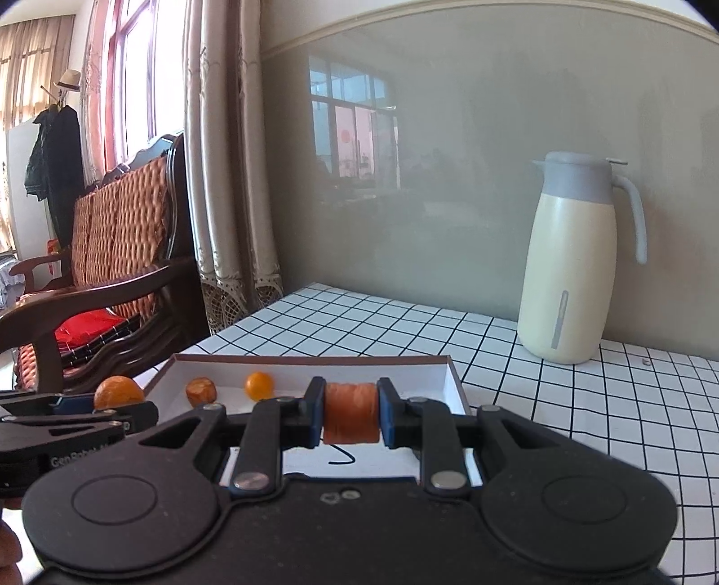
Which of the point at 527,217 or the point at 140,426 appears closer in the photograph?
the point at 140,426

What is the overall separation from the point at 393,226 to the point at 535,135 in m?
0.294

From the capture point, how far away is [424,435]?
0.074 m

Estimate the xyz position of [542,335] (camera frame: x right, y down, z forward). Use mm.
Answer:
(246, 38, 382)

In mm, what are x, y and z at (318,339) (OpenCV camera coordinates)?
(-48, 48, 488)

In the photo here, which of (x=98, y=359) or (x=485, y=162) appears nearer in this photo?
(x=485, y=162)

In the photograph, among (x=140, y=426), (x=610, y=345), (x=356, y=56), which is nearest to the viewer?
(x=140, y=426)

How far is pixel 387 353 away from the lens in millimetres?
443

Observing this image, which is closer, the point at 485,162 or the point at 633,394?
the point at 633,394

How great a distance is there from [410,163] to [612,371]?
1.479 feet

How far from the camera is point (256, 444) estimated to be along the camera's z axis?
6.9 centimetres

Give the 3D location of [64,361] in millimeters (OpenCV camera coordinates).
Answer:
(-710, 136, 598)

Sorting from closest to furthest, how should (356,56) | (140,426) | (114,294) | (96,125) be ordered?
(140,426) < (356,56) < (114,294) < (96,125)

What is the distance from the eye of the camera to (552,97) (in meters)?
0.358

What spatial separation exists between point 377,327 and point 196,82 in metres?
0.629

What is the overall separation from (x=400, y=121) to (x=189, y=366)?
0.498 m

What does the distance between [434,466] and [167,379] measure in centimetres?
36.8

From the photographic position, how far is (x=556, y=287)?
0.352 m

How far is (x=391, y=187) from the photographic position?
561mm

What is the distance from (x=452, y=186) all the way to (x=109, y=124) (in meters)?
1.925

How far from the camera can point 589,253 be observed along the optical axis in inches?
12.55

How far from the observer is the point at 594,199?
0.984 ft

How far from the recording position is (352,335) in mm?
494
